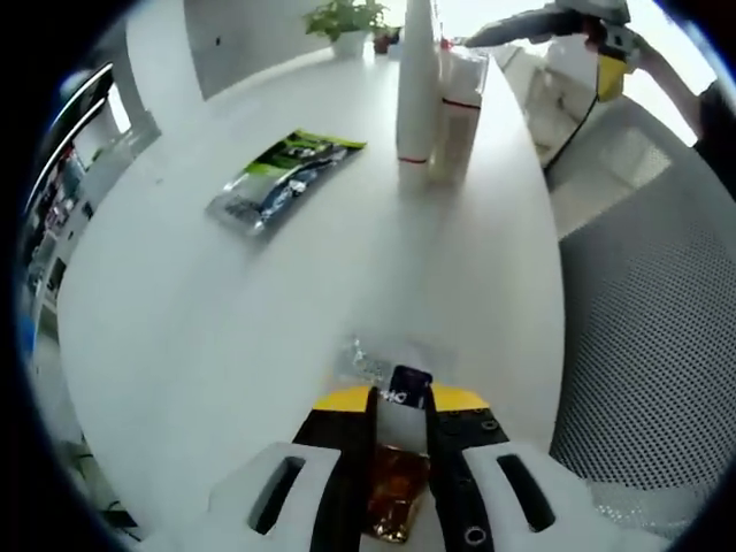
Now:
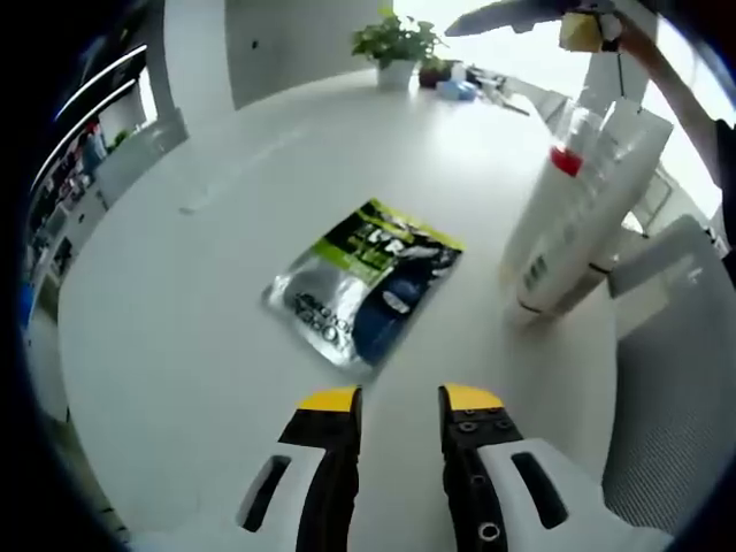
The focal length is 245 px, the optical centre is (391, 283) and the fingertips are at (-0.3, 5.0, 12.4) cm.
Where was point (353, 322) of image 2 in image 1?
[263, 204]
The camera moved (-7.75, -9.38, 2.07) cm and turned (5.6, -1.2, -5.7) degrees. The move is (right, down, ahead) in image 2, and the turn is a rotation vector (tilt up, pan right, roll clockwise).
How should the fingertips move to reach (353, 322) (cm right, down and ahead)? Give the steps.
In image 1: (263, 204)
Lens distortion: too large to triangulate
Depth ~ 18.0 cm
Right of the camera = (x - centre x) * depth / focal length = (353 - 391) * 18.0 / 245 = -2.8 cm
Down from the camera = (y - centre y) * depth / focal length = (322 - 283) * 18.0 / 245 = 2.9 cm
From the fingertips = (right, down, depth) - fingertips = (-2.8, 2.9, 18.0) - (-0.3, 5.0, 12.4) = (-2.5, -2.1, 5.6) cm
Between the fingers? no
